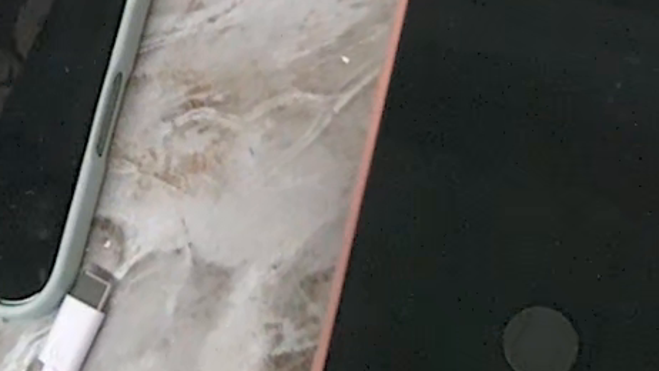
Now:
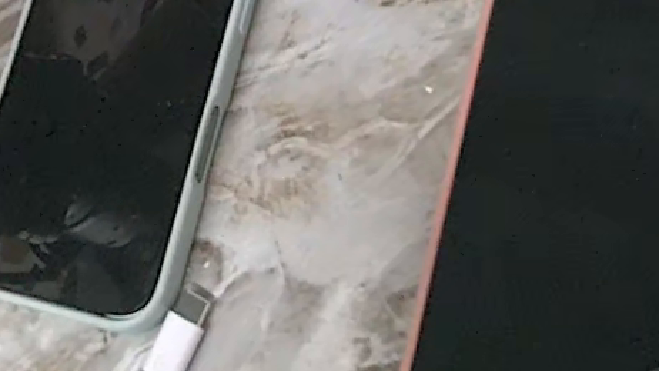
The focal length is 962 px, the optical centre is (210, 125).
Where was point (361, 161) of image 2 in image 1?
[274, 135]
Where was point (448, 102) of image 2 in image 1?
[366, 73]
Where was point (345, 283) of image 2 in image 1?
[256, 265]
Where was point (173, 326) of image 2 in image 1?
[71, 310]
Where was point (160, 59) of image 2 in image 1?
[57, 19]
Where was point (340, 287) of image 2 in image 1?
[250, 269]
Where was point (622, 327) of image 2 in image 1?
[543, 315]
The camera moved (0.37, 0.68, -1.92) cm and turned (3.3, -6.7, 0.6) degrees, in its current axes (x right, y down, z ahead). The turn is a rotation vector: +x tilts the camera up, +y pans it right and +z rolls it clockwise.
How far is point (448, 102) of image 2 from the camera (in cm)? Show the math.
In image 1: (366, 73)
Lens distortion: small
Without the rotation = (366, 73) rotated by (-3.3, 6.7, -0.6) degrees = (484, 126)
Shift in x = 484 - 448 = 36 px
Pixels from centre = 484 - 210 = 274 px
Depth = (focal length * move right - pixels from centre * move ahead) / shift = (962 * 0.37 - 274 * (-1.92)) / 36 = (355.94 - (-526.08)) / 36 = 882.02 / 36 = 24.5 cm
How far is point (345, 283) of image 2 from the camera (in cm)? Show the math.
In image 1: (256, 265)
Lens distortion: small, but non-square pixels can throw off triangulation
Depth by eye ≈ 24.7 cm
